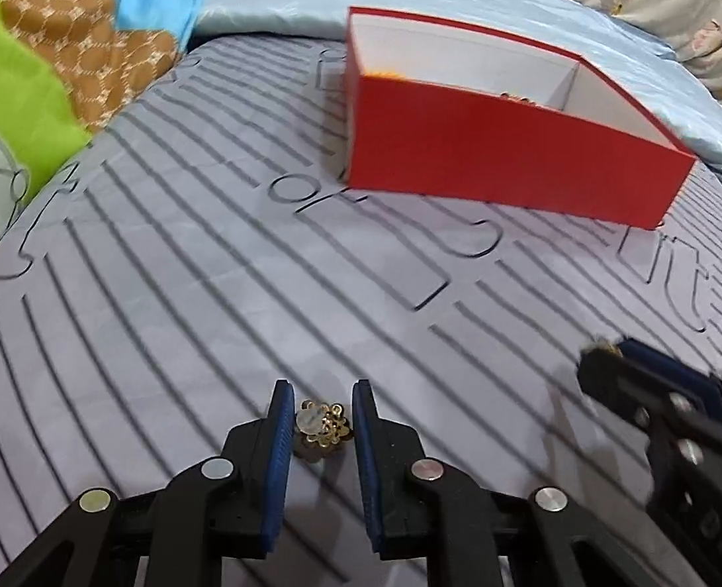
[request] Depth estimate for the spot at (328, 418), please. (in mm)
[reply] 127 millimetres.
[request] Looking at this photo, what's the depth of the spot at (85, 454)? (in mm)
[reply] 110 millimetres.
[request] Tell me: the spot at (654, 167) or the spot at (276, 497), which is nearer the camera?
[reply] The spot at (276, 497).
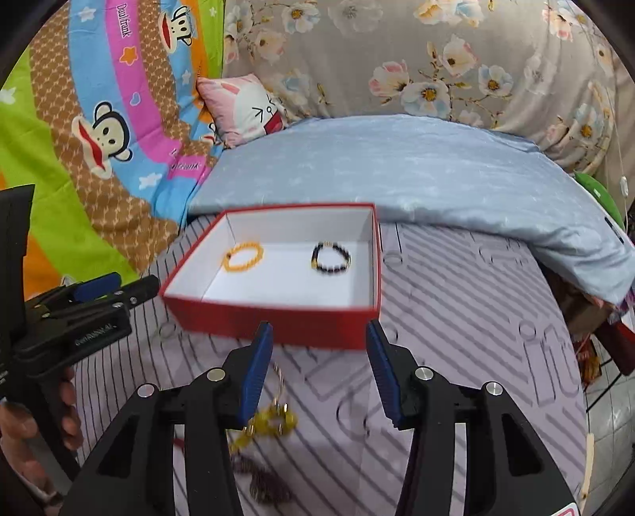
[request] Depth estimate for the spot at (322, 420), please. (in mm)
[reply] 182 millimetres.
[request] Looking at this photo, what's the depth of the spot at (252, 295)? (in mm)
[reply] 304 millimetres.
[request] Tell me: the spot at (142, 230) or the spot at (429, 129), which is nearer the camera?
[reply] The spot at (142, 230).
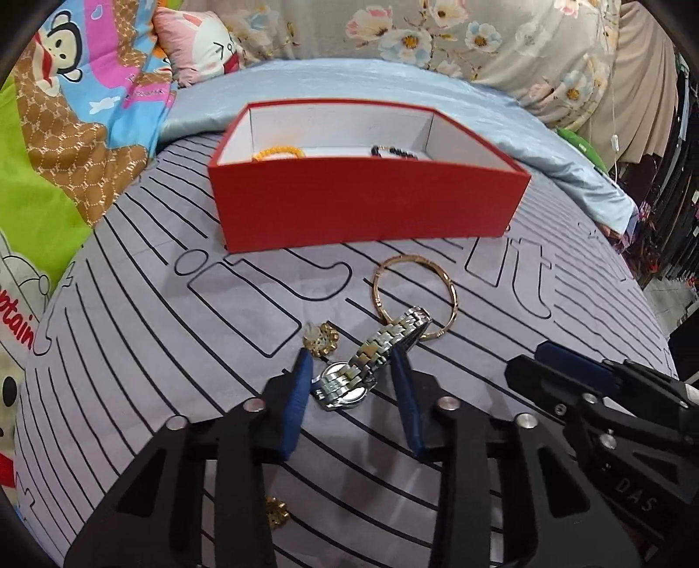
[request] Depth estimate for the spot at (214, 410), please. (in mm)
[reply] 108 millimetres.
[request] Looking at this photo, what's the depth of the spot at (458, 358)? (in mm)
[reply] 139 millimetres.
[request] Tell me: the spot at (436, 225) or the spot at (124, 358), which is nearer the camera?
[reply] The spot at (124, 358).
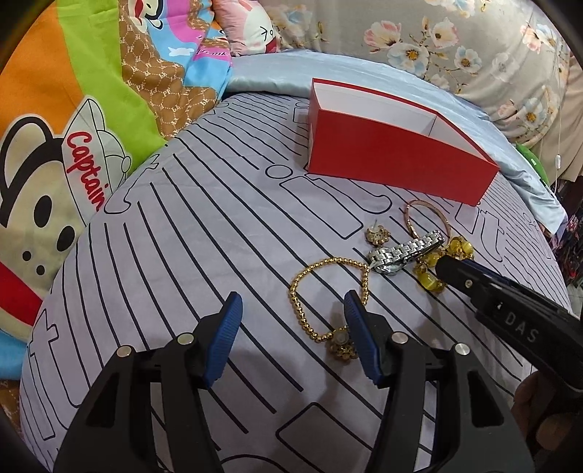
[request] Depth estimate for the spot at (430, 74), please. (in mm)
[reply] 783 millimetres.
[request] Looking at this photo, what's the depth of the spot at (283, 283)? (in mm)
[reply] 137 millimetres.
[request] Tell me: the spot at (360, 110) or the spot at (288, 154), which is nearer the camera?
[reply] The spot at (288, 154).
